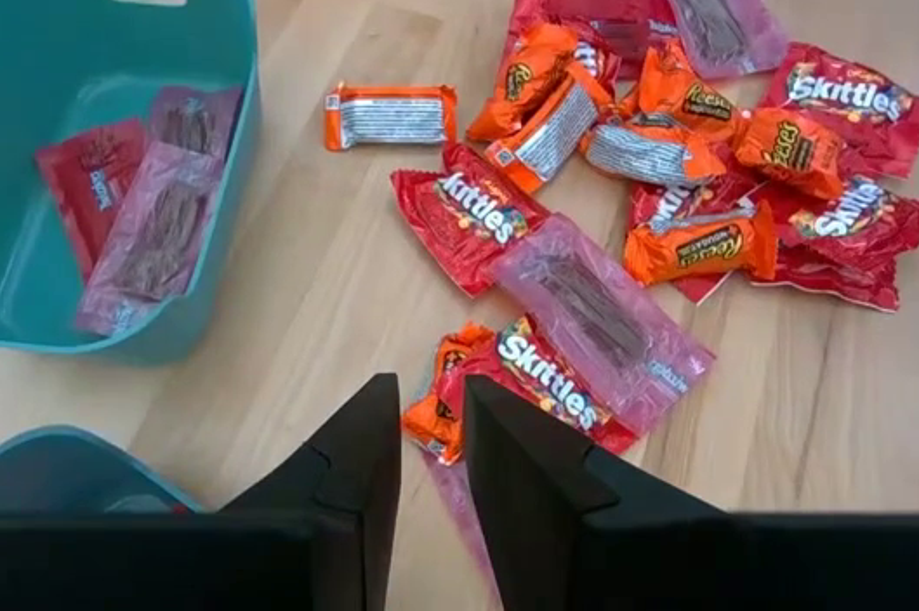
(1) If the frame were rotated by one half-turn, where would the orange candy located at (697, 245) sit relative to the red packet located at (469, 212), right or left?
Solution: left
(2) Suppose a detector swapped the horizontal pixel positions of the red packet located at (469, 212) and the orange candy located at (697, 245), with x growing rightward. Would the x-value it gives the orange candy located at (697, 245) be too large or too small?
Solution: too small
